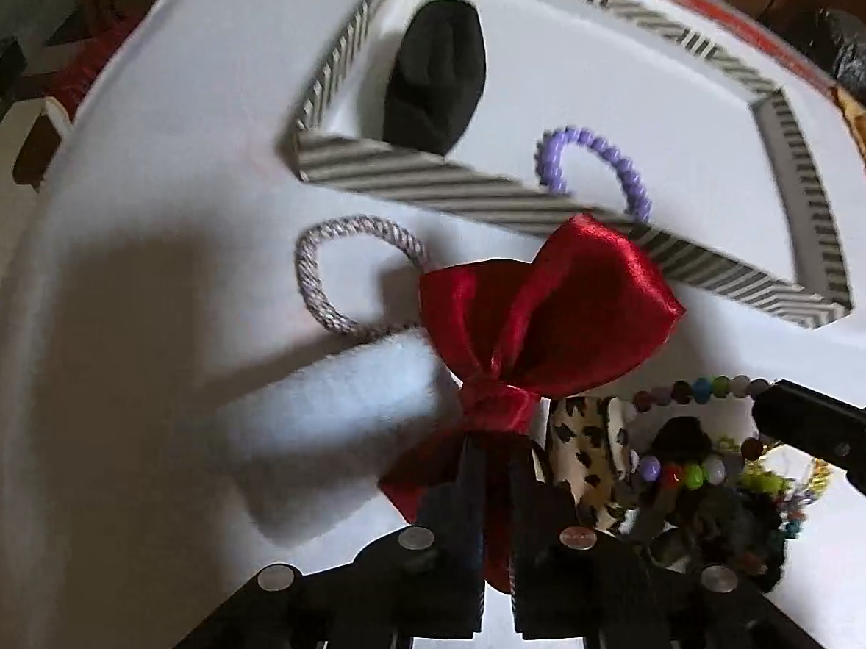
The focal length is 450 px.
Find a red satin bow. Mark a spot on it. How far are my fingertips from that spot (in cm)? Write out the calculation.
Where the fingertips would meet: at (498, 451), depth: about 13.1 cm
Red satin bow: at (557, 325), depth: about 12.8 cm
Ahead = object depth - fingertip depth = 12.8 - 13.1 = -0.3 cm
Right of the fingertips: about 1.7 cm
Down from the fingertips: about -3.7 cm
Total distance = sqrt(ahead^2 + right^2 + down^2) = sqrt((-0.3)^2 + 1.7^2 + (-3.7)^2) = 4.1 cm
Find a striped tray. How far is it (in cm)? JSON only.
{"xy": [365, 166], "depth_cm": 16.8}
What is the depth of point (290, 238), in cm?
17.3
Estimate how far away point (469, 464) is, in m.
0.11
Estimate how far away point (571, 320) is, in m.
0.13
